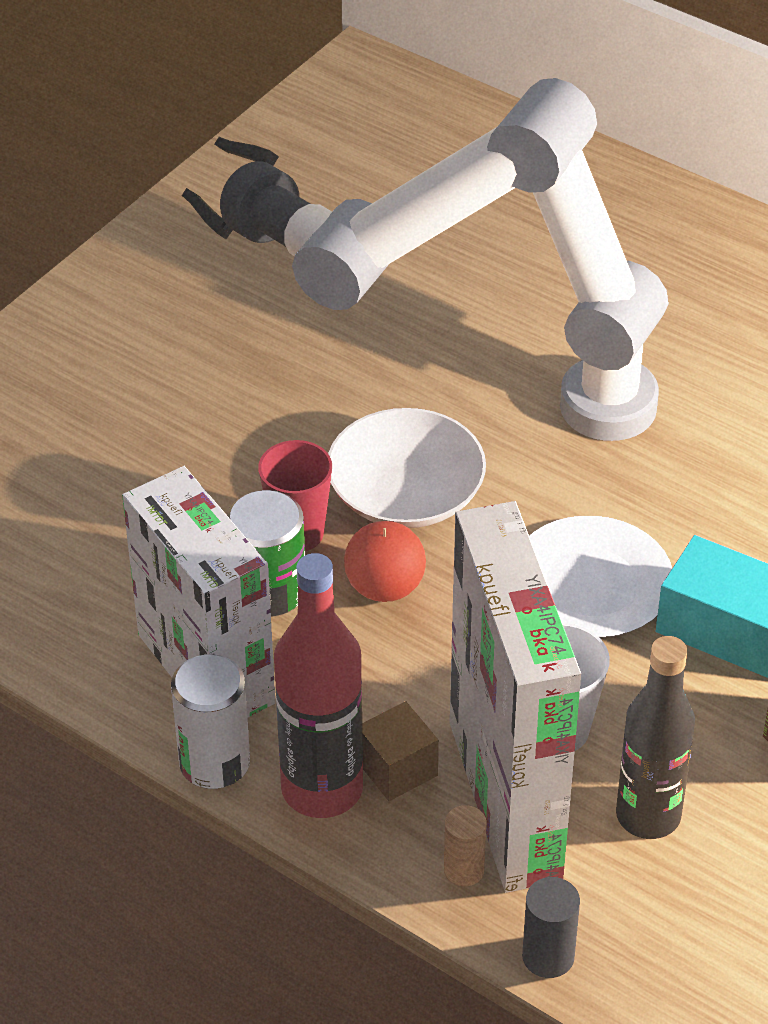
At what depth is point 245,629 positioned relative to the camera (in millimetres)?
2243

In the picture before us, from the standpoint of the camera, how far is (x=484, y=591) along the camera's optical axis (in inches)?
80.84

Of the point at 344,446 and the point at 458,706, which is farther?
the point at 344,446

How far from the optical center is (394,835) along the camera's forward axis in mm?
2241

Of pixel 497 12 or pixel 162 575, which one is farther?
pixel 497 12

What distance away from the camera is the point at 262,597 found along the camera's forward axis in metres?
2.228

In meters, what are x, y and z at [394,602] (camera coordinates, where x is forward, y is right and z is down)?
(2.433, 0.010, 0.089)

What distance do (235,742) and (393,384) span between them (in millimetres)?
554

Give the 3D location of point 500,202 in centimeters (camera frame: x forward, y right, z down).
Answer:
(285.1, 13.4, -35.7)

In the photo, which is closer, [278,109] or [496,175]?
[496,175]

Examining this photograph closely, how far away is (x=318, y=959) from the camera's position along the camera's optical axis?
3156mm

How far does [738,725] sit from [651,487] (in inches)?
12.44

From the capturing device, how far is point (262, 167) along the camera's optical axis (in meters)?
2.580

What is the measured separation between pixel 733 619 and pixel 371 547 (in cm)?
35.3

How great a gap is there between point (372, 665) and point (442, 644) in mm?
73

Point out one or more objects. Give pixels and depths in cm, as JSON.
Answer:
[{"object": "can", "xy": [211, 721], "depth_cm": 220.0}, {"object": "plate", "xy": [601, 572], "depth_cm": 245.4}]

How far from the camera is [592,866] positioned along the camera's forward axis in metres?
2.217

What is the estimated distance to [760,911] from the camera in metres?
2.184
